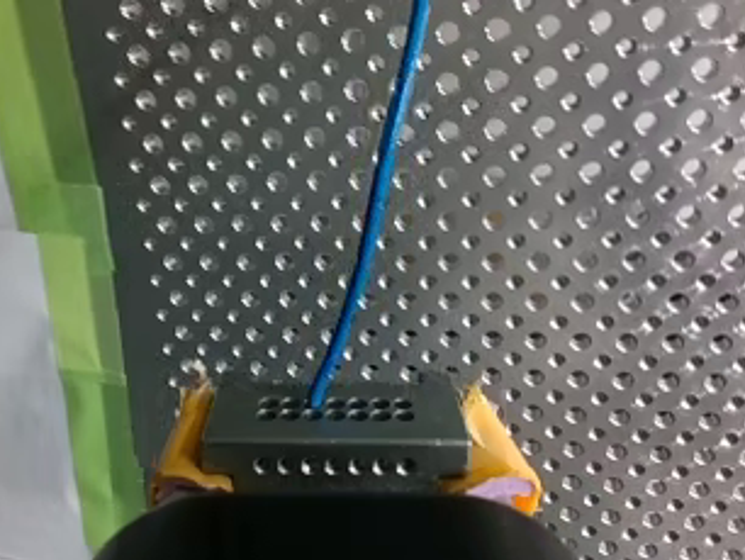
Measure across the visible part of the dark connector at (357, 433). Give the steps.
Real span ≈ 4.1 cm
Edges: (205, 433), (466, 433)
Apparent span = 466 − 205 = 261 px
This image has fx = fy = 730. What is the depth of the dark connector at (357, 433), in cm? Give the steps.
Distance from the camera = focal length × real span ÷ apparent span = 730 × 4.1 ÷ 261 = 11.5 cm
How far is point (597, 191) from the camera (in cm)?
31.7
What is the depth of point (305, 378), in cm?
38.6
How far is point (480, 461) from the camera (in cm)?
11.5
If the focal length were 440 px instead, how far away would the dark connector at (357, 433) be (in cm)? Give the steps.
Distance from the camera = focal length × real span ÷ apparent span = 440 × 4.1 ÷ 261 = 6.9 cm
